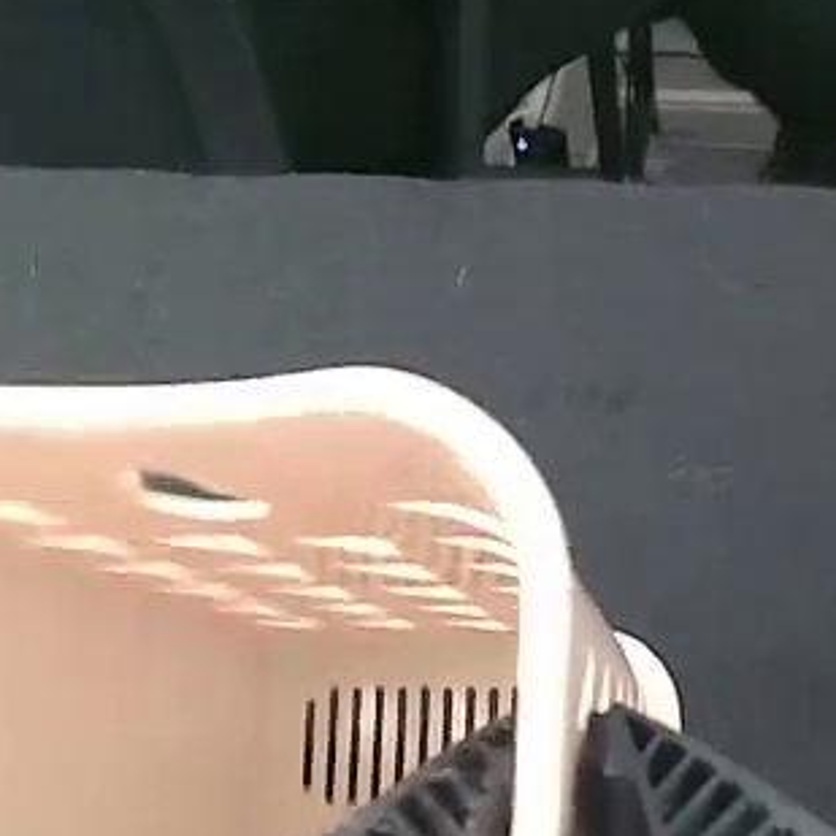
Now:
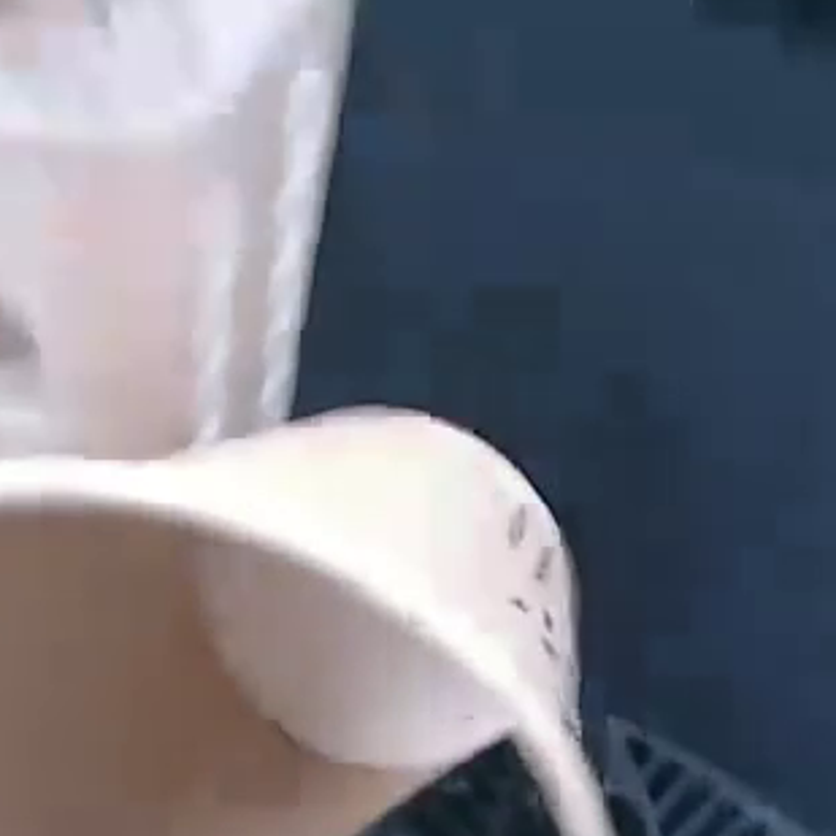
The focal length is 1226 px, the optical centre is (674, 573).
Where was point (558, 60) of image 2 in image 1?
[797, 366]
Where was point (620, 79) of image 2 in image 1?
out of view
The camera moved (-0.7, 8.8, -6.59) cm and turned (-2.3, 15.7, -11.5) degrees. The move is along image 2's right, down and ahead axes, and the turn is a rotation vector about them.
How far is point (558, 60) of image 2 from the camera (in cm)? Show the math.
In image 1: (797, 366)
Lens distortion: small
With the camera's turn undone = (797, 366) rotated by (2.3, -15.7, 11.5) degrees = (505, 309)
Parallax in y = 309 - 60 = 249 px
Pixels from centre = 309 - 573 = -264 px
Depth = (focal length * move down - pixels from centre * move ahead) / parallax = (1226 * 8.8 - (-264) * (-6.59)) / 249 = (10788.8 - 1739.76) / 249 = 9049.04 / 249 = 36.3 cm
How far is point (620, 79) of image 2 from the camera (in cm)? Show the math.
In image 1: out of view, so can't triangulate
Estimated depth ≈ 37.2 cm
